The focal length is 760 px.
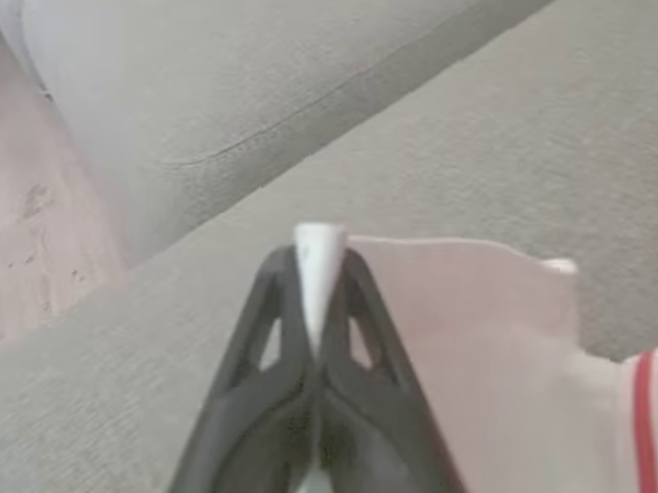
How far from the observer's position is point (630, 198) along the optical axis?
23.7 centimetres

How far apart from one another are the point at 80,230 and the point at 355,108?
0.868m

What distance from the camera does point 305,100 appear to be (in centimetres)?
51.7

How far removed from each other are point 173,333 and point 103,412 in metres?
0.039

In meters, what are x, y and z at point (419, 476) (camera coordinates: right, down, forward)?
(0.008, 0.021, 0.070)

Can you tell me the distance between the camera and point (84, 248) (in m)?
1.206

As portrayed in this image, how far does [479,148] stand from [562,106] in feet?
0.120

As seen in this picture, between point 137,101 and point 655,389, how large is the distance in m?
0.523

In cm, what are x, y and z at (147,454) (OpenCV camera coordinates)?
(-5.5, 6.3, 23.2)

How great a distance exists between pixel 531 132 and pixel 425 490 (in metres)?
0.243

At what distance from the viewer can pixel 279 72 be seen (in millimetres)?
538

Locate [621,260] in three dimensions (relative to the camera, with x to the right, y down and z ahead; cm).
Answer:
(8.3, 0.4, 21.7)

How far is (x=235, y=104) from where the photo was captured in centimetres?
53.0

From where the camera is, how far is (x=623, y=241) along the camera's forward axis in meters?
0.223

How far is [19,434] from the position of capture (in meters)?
0.271

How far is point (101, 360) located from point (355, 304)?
8.58 inches

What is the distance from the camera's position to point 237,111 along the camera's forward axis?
0.525 m

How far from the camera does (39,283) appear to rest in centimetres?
116.5

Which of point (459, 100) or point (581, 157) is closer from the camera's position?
point (581, 157)
